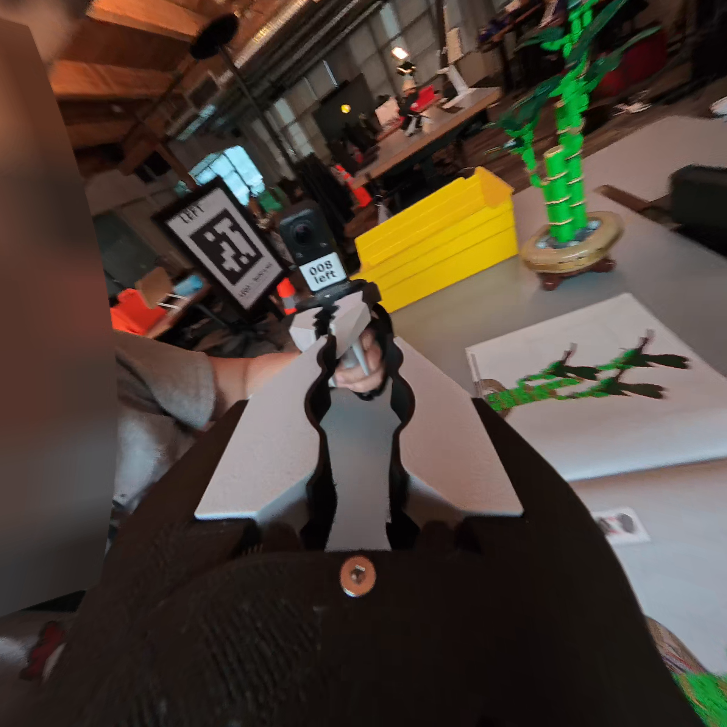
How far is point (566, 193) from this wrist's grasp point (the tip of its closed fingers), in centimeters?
33.2

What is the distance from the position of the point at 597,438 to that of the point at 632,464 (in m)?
0.027

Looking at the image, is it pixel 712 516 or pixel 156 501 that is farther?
pixel 712 516

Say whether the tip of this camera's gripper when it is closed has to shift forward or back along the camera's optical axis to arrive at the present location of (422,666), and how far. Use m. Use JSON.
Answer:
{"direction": "back", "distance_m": 0.112}

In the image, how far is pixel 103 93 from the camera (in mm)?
4279

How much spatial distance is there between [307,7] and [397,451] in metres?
7.291

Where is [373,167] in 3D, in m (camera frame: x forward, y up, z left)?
(1.595, 1.023, -0.051)

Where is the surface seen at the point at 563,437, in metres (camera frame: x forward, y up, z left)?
(0.259, -0.063, -0.170)

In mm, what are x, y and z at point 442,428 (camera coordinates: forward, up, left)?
(83, -18, -22)

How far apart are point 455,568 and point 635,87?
408.4cm

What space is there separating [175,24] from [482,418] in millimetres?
6660

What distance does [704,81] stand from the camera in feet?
6.579

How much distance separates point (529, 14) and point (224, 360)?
6405 millimetres

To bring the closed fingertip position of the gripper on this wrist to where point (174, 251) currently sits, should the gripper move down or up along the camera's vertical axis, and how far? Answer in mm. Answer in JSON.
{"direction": "up", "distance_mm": 1754}

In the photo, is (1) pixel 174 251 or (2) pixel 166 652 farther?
(1) pixel 174 251

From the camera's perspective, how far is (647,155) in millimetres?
497

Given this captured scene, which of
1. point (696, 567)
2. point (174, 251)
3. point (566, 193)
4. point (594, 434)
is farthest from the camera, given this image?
point (174, 251)

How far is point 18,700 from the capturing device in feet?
0.736

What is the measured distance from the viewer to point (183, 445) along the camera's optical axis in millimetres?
397

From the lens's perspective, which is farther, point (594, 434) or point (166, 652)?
point (594, 434)

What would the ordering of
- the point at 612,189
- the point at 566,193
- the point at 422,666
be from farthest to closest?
the point at 612,189 > the point at 566,193 > the point at 422,666

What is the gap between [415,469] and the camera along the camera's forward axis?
7.2 centimetres

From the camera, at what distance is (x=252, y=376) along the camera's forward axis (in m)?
0.488

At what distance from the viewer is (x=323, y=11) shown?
4920 millimetres

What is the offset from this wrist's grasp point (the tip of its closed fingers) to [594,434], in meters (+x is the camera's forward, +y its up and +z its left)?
(0.095, -0.071, -0.190)

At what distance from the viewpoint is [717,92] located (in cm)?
185.9

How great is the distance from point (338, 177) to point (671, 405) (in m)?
5.096
